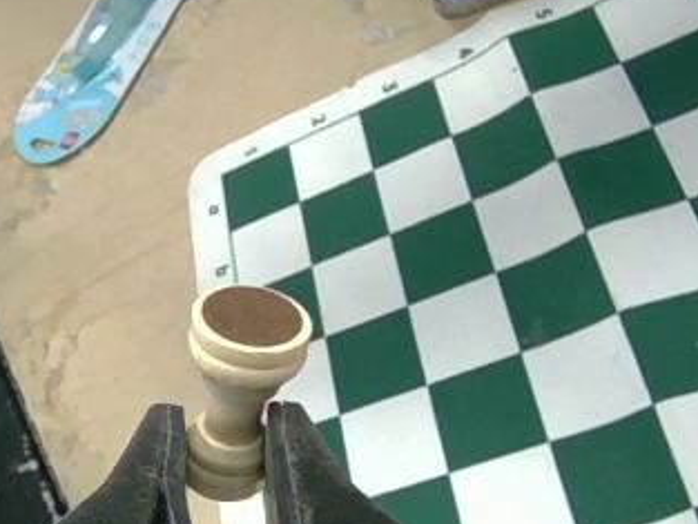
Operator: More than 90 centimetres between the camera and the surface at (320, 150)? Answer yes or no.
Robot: no
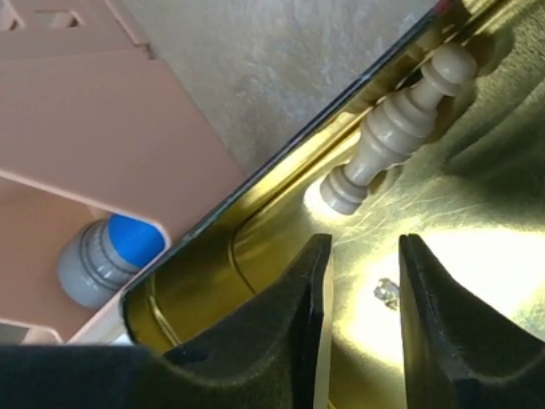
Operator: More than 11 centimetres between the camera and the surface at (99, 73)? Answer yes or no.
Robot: yes
